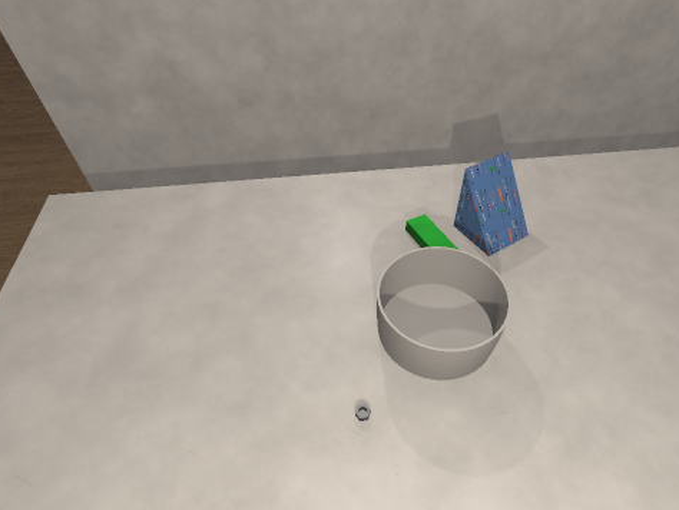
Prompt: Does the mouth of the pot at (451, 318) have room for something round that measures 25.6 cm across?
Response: no

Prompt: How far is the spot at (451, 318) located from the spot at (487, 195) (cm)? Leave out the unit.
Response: 20.2

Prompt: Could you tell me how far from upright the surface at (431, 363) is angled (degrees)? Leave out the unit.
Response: 2

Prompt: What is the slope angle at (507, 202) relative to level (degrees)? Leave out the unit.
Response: 53

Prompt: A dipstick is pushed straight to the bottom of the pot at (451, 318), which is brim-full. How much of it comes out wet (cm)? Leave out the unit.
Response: 7.0

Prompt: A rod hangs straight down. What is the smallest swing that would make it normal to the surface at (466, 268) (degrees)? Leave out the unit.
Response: 88

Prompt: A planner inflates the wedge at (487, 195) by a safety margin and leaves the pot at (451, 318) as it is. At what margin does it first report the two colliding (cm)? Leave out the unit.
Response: 8.4

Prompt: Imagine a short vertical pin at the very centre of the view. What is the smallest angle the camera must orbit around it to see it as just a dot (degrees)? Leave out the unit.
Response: 44

